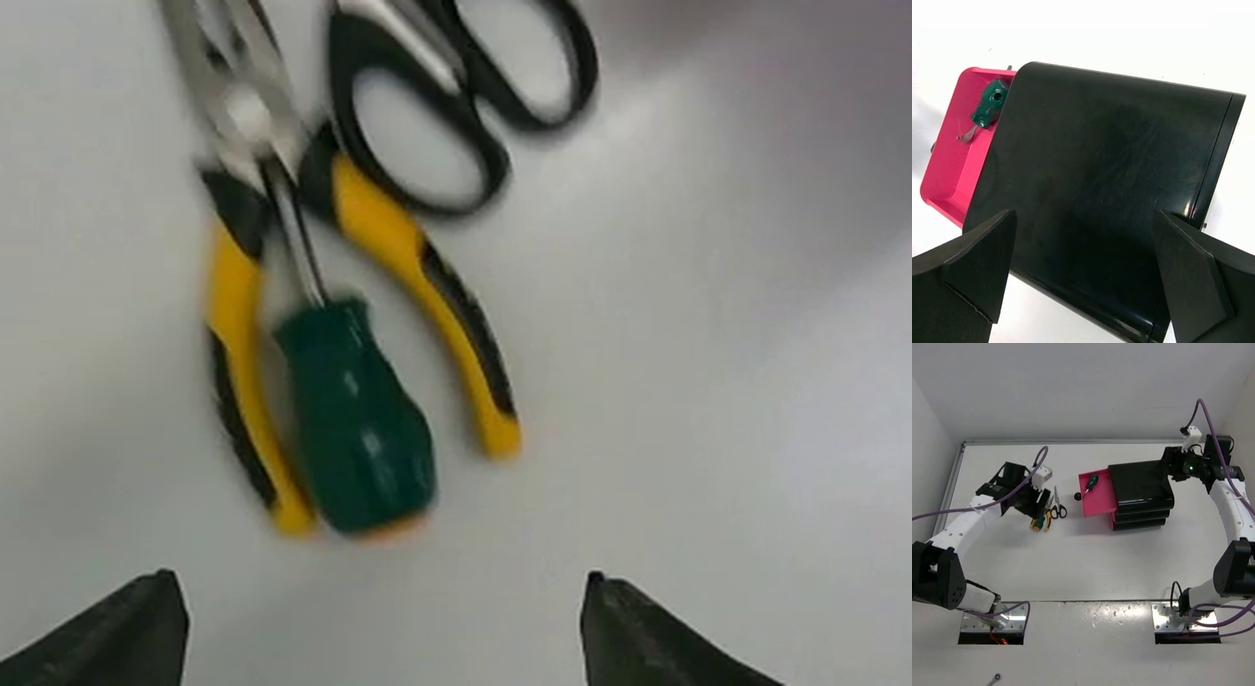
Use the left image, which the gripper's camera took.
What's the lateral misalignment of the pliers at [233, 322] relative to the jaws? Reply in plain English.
Something like 4.0 cm to the left.
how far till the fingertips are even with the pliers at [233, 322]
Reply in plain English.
11.0 cm along the approach axis.
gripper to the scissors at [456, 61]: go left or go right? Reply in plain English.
Hmm, right.
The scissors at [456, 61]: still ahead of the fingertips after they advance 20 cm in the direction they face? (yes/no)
No
